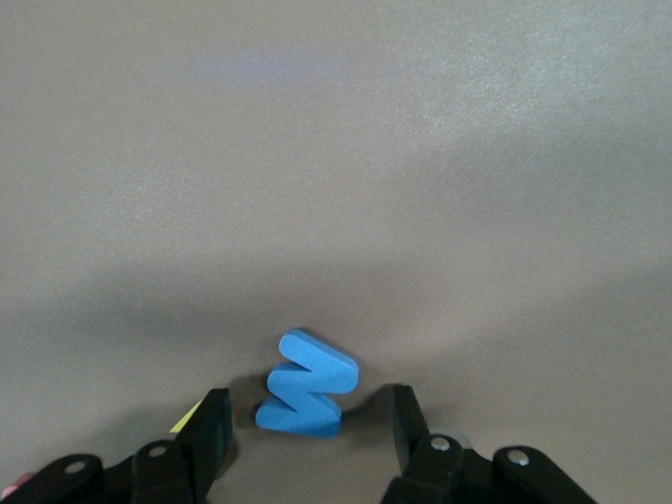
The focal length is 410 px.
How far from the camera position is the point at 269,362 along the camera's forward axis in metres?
0.16

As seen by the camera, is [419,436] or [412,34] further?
[412,34]

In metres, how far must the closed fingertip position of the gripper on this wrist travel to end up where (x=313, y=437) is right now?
0.01

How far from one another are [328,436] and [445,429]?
1.74 inches

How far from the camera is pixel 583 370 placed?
0.495ft

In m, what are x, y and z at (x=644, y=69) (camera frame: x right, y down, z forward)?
(0.104, -0.063, 0.137)

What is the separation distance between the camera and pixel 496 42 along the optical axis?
0.454ft

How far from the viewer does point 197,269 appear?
15.3 centimetres

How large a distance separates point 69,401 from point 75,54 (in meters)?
0.13

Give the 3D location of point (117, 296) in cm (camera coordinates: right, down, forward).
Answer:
(-8.5, 1.7, 15.6)

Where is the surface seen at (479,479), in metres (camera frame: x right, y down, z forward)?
(0.036, 0.058, 0.104)

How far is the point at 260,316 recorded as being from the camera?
0.15 m

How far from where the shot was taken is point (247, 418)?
159 mm

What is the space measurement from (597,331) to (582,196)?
50 millimetres

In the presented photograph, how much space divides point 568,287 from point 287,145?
4.51 inches

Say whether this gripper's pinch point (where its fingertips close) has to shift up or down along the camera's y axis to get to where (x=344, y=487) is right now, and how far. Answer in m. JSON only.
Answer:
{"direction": "down", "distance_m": 0.034}

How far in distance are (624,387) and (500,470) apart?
84 mm

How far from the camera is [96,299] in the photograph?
15.6 cm

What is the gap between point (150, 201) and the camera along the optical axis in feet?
0.49

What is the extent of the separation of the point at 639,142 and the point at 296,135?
0.394 feet

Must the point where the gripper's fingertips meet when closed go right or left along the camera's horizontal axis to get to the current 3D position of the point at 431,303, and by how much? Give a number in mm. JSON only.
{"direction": "right", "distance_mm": 45}

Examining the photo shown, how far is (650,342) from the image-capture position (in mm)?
149

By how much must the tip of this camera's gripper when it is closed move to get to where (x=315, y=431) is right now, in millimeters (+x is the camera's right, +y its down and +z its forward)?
(2, 6, -13)

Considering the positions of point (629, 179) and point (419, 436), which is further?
point (629, 179)

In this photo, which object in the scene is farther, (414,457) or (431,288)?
(431,288)
